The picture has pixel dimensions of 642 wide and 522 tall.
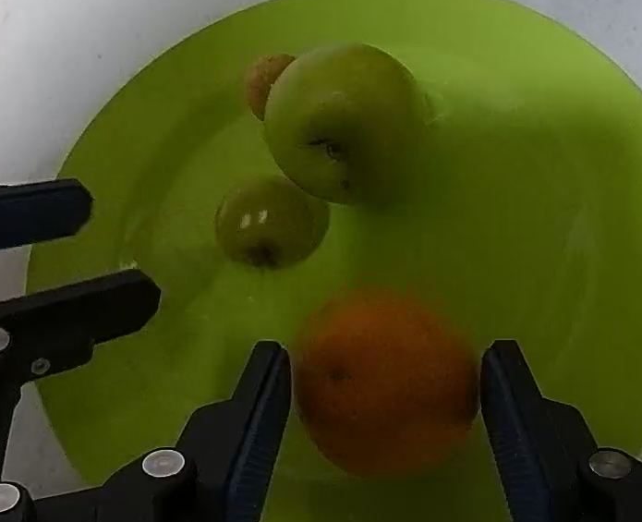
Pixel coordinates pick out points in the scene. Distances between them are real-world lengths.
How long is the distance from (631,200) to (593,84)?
0.05m

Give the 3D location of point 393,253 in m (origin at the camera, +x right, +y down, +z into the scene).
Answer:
(0.023, -0.002, 0.176)

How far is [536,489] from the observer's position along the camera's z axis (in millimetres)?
76

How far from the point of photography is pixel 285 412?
0.377 ft

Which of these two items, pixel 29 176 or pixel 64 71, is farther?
pixel 64 71

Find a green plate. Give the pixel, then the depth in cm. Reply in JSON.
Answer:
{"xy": [609, 159], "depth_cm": 16.4}

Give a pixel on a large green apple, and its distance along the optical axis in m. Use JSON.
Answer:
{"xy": [343, 122], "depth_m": 0.153}

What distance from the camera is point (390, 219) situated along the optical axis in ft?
0.60

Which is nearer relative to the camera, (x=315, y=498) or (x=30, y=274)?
(x=315, y=498)

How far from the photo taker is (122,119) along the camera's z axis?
0.691 ft

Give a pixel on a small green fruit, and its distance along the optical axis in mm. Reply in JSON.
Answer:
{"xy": [269, 221], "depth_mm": 171}

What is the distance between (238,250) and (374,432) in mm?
80

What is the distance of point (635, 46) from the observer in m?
0.20

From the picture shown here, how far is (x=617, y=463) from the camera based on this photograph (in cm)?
7.4

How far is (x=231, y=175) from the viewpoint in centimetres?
20.2

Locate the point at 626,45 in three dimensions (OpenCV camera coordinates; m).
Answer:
(0.130, -0.091, 0.206)

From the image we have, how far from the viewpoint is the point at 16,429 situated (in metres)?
0.18

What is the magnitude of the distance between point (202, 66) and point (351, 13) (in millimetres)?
65

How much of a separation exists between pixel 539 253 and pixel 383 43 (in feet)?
0.35

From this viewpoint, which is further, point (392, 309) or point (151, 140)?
point (151, 140)

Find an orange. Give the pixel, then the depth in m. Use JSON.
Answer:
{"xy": [389, 385], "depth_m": 0.116}

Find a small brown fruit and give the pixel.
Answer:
(264, 80)
